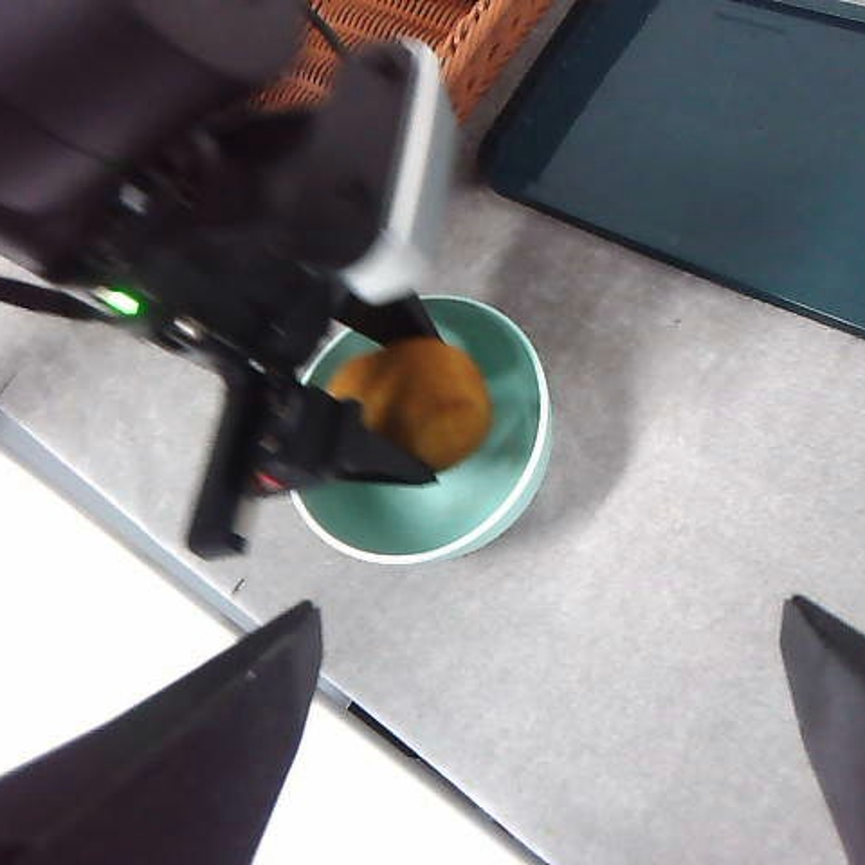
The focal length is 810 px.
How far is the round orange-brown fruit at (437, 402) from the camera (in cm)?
33.1
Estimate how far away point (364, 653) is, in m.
0.368
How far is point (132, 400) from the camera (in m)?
0.457
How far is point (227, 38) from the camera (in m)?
0.179
